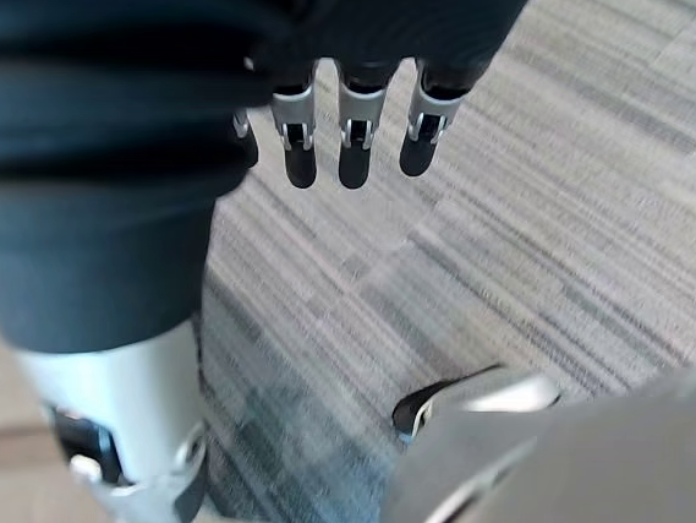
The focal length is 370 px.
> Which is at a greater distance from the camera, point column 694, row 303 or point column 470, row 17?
point column 694, row 303
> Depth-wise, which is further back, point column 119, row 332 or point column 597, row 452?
point column 597, row 452
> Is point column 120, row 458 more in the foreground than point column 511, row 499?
yes
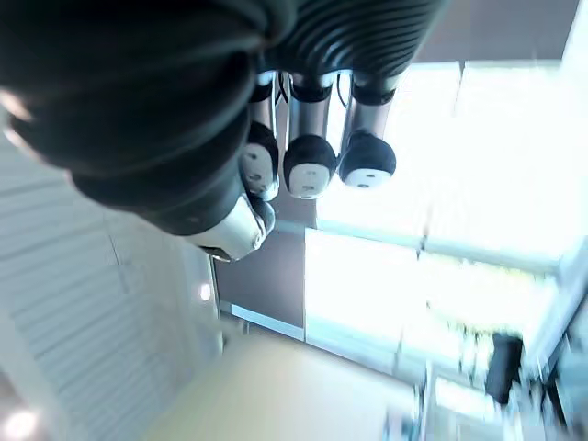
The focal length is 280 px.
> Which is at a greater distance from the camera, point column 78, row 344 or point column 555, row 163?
point column 78, row 344
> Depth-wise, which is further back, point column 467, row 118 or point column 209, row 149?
point column 467, row 118
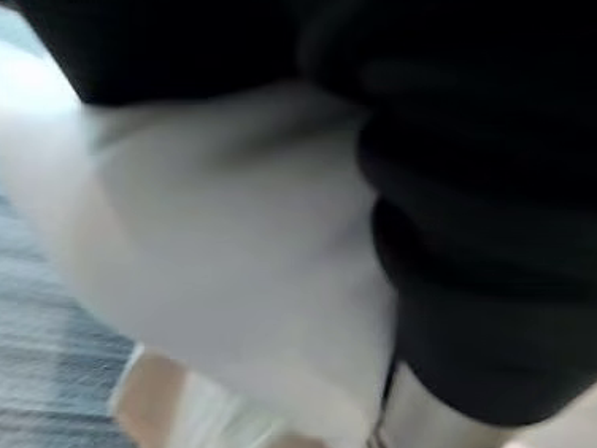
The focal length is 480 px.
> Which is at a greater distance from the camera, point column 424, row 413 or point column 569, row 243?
point column 424, row 413
